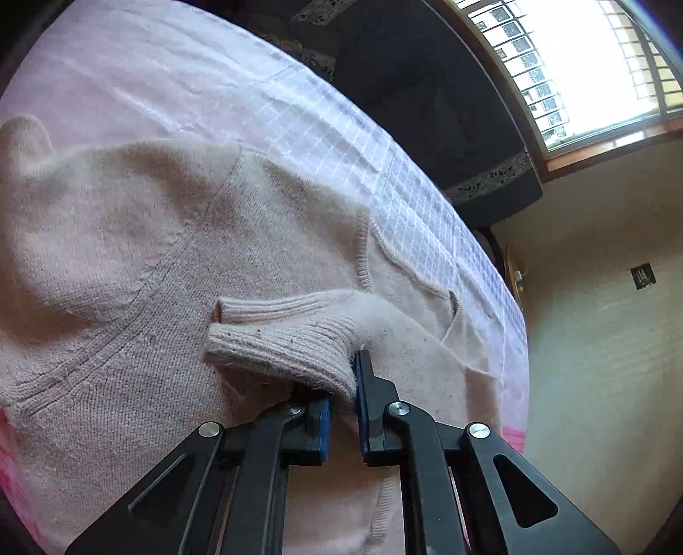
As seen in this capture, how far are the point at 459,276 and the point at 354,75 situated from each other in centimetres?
83.0

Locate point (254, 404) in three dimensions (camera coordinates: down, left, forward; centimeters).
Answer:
(6.1, 4.6, 12.2)

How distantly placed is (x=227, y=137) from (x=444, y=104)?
2.980ft

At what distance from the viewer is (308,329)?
11.5cm

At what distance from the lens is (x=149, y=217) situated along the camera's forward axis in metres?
0.104

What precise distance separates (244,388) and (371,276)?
0.426ft

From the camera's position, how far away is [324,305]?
14.6 centimetres

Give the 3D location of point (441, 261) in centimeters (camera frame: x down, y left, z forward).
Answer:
(-3.4, -12.5, 31.2)

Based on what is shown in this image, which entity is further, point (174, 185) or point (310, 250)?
point (310, 250)

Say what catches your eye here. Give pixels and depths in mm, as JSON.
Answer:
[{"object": "pale pink knit sweater", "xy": [149, 264], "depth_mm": 101}, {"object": "white checked cloth", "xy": [342, 141], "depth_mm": 233}, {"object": "dark headboard", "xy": [427, 85], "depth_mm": 676}, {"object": "ribbed sleeve cuff", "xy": [282, 345], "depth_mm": 100}]

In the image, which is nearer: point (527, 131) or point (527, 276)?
point (527, 131)

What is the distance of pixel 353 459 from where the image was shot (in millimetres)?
149

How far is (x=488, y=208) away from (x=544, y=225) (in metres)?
0.534

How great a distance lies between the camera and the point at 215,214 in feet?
0.422

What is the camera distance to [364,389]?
0.093 meters

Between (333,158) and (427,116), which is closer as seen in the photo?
(333,158)

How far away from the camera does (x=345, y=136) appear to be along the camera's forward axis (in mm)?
239

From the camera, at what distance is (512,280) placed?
3.512 ft
